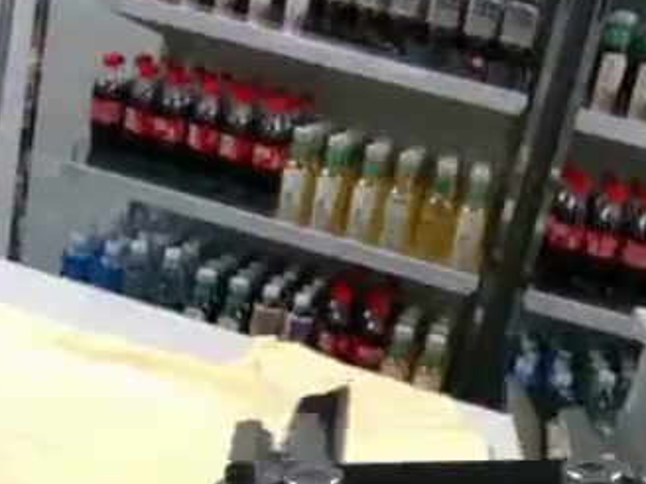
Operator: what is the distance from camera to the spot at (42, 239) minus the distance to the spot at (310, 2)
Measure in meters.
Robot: 0.23 m
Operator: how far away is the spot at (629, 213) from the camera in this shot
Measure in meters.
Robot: 1.20 m
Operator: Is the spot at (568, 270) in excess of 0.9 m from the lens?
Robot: yes
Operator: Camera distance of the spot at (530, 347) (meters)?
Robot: 1.37 m
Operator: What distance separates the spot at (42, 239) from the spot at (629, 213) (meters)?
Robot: 1.26 m
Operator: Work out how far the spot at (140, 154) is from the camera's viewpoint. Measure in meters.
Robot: 1.44 m
